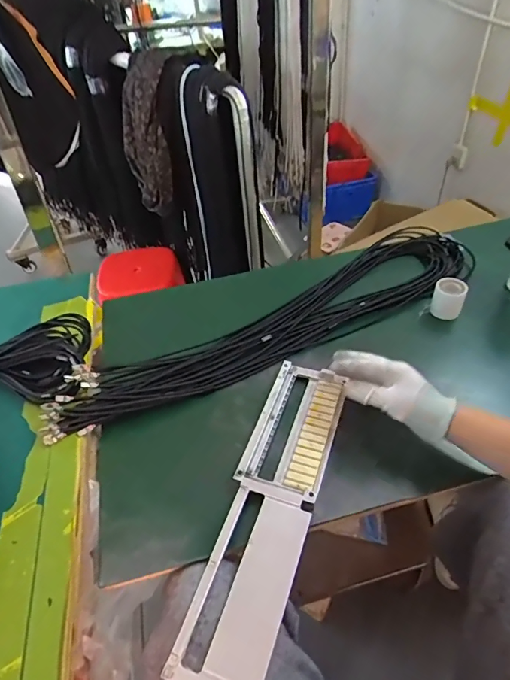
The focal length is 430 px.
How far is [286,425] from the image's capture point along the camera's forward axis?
582 mm

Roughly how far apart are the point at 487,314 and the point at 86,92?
1309 mm

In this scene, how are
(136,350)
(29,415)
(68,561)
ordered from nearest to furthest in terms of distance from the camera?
(68,561), (29,415), (136,350)

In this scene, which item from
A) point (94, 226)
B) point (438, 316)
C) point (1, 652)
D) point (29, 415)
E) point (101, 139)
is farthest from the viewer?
point (94, 226)

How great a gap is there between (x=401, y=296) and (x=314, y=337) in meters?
0.183

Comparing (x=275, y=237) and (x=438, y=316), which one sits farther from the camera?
(x=275, y=237)

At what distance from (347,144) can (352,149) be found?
0.046 meters

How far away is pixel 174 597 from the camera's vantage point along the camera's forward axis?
0.444 meters

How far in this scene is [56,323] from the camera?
2.191 ft

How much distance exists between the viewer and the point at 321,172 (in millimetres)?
1250

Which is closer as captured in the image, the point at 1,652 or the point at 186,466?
the point at 1,652

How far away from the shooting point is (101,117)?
4.430 feet

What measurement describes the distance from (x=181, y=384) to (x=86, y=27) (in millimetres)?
1141

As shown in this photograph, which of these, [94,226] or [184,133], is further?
[94,226]

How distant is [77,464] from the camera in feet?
1.764

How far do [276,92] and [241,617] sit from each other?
48.05 inches

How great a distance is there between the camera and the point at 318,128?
111.6cm

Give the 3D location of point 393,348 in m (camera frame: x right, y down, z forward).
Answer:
(0.223, 0.014, 0.693)

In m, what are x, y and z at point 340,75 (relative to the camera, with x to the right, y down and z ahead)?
(0.436, -1.349, 2.189)

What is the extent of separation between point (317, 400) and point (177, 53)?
936 mm

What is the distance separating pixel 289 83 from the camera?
1.112m

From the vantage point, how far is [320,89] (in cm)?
112.2

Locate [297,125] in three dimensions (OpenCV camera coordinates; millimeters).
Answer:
(113, -568, 1138)
